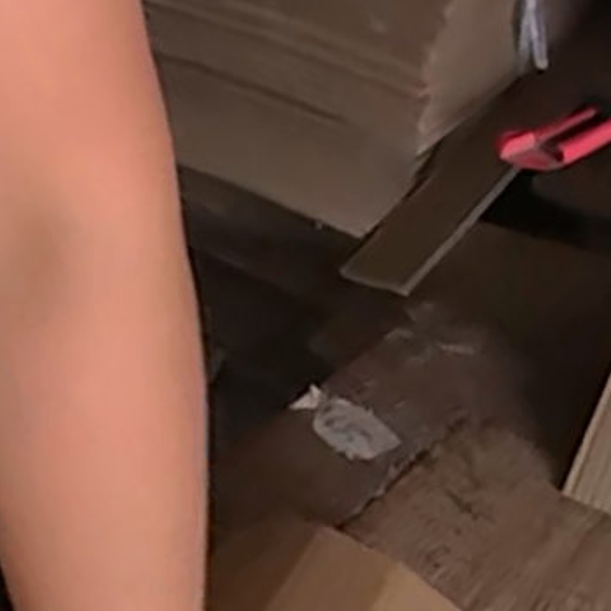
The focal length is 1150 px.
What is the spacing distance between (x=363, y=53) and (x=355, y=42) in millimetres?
10

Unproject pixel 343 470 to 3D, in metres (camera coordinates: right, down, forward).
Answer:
(0.022, 0.099, 0.685)

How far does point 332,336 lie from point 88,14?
1.982 ft

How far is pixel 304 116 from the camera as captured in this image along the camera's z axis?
0.929m

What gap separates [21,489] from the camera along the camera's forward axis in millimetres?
329

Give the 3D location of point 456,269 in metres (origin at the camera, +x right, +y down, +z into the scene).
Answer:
(0.112, -0.026, 0.848)

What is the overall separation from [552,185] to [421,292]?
0.135 metres

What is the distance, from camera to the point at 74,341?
1.022ft

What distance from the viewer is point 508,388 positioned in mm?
734

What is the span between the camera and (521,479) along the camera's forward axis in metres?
0.674

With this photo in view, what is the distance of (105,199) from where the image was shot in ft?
0.977

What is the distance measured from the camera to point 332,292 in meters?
0.870

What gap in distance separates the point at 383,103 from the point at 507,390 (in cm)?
25.2

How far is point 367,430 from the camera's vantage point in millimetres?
704

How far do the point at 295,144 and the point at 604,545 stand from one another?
445 millimetres

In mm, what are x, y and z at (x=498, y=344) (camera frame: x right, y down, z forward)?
(130, 26, 768)

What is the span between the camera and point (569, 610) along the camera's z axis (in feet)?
1.965

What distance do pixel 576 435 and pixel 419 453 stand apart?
3.91 inches
